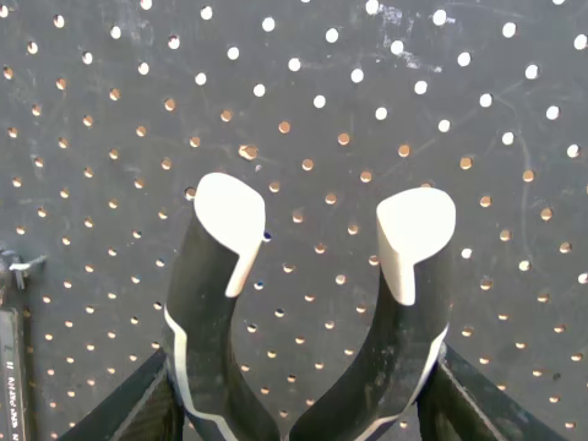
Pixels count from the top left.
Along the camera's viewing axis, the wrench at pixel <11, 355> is 22.8 centimetres out.
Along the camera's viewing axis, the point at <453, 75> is 16.2 centimetres out.
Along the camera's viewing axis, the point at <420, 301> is 7.2 centimetres out.
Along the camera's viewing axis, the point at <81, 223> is 20.1 centimetres out.
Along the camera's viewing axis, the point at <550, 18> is 15.2 centimetres out.
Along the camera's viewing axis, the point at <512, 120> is 16.4 centimetres out.
